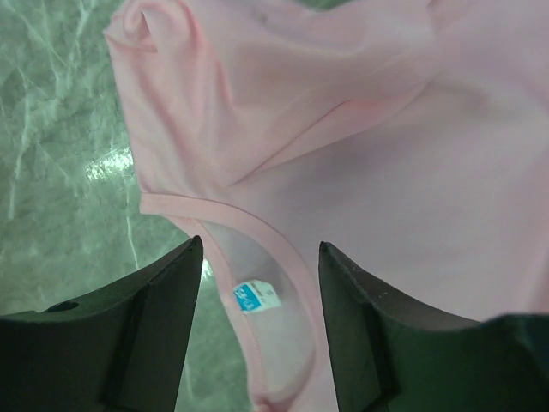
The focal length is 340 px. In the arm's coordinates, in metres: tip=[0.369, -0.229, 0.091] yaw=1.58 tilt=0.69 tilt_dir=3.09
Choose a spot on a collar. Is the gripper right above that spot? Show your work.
Collar: pixel (257, 236)
Where the gripper would land: (259, 212)
Gap right in the image: about -0.001 m
Gap up in the image: about -0.017 m
Image right, in the arm's axes = (cos(yaw), sin(yaw)) = (cos(1.58), sin(1.58)) = (-0.009, 1.000)
Image up, in the arm's axes = (-sin(yaw), cos(yaw)) = (-1.000, -0.009)
Move = gap right * image right + gap up * image up = -0.001 * (-0.009, 1.000) + (-0.017) * (-1.000, -0.009) = (0.017, -0.001) m
Target = tip + move = (0.369, -0.229) + (0.017, -0.001) = (0.386, -0.230) m
Length of the move = sqrt(0.017^2 + (-0.001)^2) = 0.017 m
Lined up (within 0.02 m)? 0.017 < 0.02, so yes
